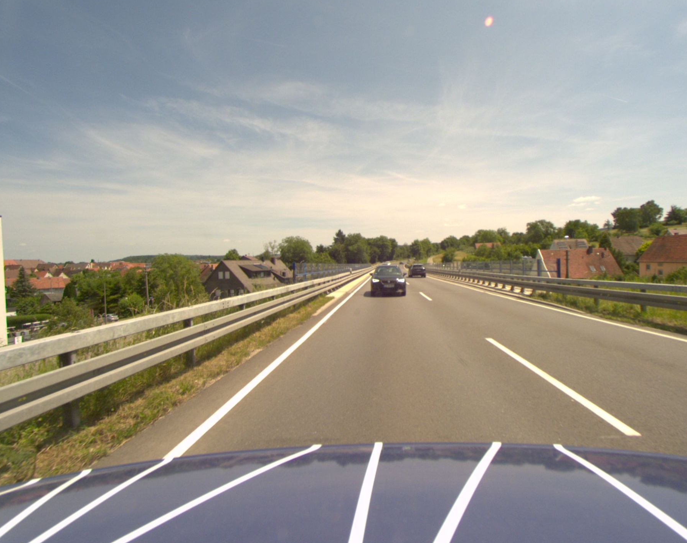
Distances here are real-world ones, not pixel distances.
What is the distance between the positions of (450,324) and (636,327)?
4.50 m

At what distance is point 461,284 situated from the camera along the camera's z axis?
25757 millimetres

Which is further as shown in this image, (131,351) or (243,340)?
(243,340)

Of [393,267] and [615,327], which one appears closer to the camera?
[615,327]

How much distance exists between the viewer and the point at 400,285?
58.7 ft

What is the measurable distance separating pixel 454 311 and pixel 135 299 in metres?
80.4

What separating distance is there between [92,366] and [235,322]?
252 centimetres

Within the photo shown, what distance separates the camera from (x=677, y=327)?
7.34 metres

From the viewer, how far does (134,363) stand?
4055mm

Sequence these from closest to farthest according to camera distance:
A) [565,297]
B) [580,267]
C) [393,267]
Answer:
[565,297]
[393,267]
[580,267]

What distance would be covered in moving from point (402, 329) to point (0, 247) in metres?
51.3

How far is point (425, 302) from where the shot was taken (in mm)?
14925

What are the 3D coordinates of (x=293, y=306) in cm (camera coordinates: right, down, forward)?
(-138, 100, 1030)

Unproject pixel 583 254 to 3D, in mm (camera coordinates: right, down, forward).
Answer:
(47745, -3289, 64515)

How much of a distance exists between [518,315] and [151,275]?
87864mm

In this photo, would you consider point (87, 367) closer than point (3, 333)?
Yes

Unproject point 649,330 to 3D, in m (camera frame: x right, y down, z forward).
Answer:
(7.22, 1.38, 7.49)

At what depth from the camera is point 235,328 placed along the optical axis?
21.6ft

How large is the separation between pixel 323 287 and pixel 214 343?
9180 mm

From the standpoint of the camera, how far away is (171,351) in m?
4.65

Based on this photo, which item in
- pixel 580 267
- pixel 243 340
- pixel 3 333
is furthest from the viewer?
pixel 580 267

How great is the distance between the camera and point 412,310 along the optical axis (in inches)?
490

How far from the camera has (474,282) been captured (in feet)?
82.1
